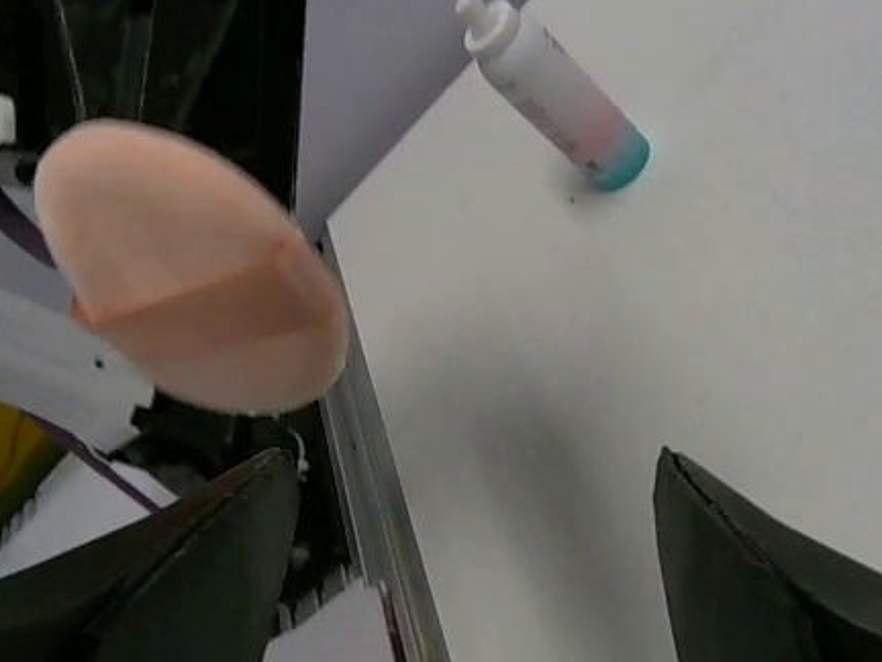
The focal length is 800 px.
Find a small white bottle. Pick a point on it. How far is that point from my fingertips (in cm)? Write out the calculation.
Where the fingertips would meet: at (475, 468), depth ~ 14.9 cm
Small white bottle: at (519, 56), depth ~ 45.2 cm
Ahead = object depth - fingertip depth = 45.2 - 14.9 = 30.3 cm
Right of the fingertips ~ 1.2 cm
Down from the fingertips ~ -20.0 cm
Distance = sqrt(ahead**2 + right**2 + down**2) = sqrt(30.3**2 + 1.2**2 + (-20.0)**2) = 36.3 cm
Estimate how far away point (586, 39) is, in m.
0.62
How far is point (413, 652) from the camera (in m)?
0.47
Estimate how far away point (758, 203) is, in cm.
44.3
